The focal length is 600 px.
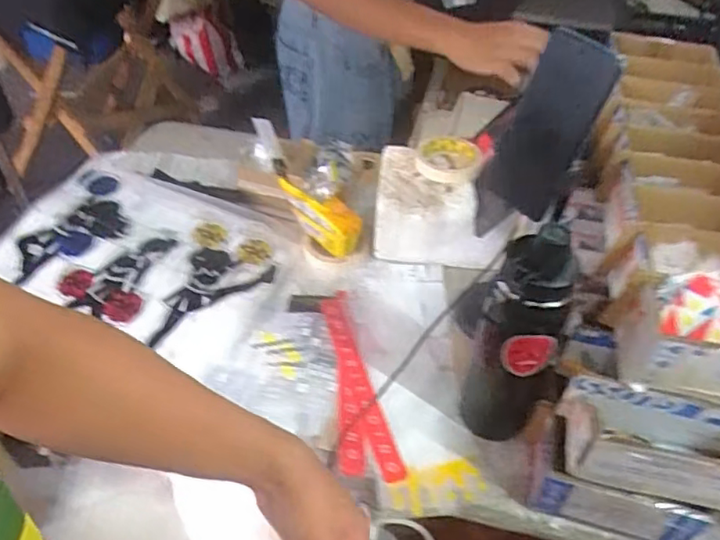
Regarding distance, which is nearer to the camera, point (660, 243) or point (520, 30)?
point (660, 243)

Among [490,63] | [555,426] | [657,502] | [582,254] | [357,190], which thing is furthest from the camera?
[357,190]

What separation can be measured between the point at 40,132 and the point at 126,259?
5.209 feet

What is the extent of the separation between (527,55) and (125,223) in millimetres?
608

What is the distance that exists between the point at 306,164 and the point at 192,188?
0.628 ft

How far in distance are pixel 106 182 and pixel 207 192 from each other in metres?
0.154

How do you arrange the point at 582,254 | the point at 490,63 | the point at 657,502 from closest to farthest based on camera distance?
the point at 657,502, the point at 582,254, the point at 490,63

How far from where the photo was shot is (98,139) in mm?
2511

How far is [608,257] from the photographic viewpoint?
2.034 feet

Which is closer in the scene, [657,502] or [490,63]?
[657,502]

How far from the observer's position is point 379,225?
34.26 inches

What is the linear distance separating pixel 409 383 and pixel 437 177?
0.300m

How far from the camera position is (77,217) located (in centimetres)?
89.5

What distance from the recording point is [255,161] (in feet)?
3.372

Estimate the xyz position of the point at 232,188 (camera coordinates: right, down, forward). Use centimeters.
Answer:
(-20.5, -13.2, 97.9)

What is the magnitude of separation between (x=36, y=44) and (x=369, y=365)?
179.5 cm

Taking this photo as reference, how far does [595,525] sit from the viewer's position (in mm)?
602

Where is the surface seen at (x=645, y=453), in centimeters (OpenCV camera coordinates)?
(24.4, 15.7, 50.6)

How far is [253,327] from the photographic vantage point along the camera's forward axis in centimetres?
78.9

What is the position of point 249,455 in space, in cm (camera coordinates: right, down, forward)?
(-8.2, 13.8, 44.8)

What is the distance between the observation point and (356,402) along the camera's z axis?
27.68 inches

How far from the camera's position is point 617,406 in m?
0.568
